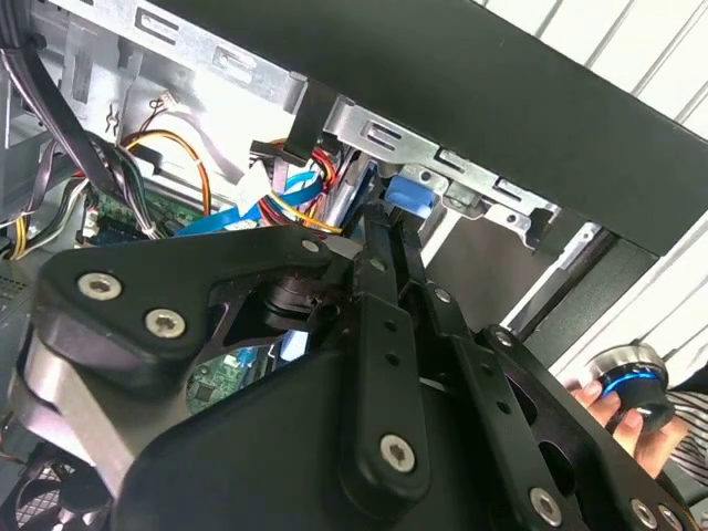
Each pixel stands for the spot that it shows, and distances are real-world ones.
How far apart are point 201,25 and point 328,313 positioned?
84 millimetres

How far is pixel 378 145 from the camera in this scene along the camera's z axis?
0.135 metres

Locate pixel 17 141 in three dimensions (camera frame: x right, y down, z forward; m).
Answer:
(-0.171, -0.063, 0.222)

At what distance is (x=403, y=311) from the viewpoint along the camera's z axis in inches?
3.87

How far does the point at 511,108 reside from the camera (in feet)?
0.404

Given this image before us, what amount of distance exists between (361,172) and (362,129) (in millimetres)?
33

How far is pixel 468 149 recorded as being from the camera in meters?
0.130

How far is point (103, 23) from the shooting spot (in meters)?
0.119

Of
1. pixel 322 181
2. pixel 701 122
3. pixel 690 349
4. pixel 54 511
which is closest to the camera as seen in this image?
pixel 322 181

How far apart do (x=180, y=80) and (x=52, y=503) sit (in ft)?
1.079

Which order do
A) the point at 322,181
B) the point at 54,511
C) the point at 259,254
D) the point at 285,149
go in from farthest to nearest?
the point at 54,511, the point at 322,181, the point at 285,149, the point at 259,254

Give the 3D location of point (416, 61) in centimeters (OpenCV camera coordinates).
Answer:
(1.7, -5.4, 11.8)

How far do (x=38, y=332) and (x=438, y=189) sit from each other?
0.122 metres

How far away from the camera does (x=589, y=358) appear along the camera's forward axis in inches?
16.20

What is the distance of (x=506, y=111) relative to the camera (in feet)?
0.406

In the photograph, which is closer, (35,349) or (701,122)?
(35,349)

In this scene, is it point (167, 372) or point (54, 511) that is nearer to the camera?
point (167, 372)

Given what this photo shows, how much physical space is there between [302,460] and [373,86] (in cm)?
9.8

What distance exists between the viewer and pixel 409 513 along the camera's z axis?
6.4 centimetres

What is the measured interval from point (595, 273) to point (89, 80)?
0.258 meters

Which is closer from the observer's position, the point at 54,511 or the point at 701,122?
the point at 701,122

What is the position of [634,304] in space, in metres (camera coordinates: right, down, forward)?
(0.246, 0.036, 0.379)

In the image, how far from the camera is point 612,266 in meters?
0.151
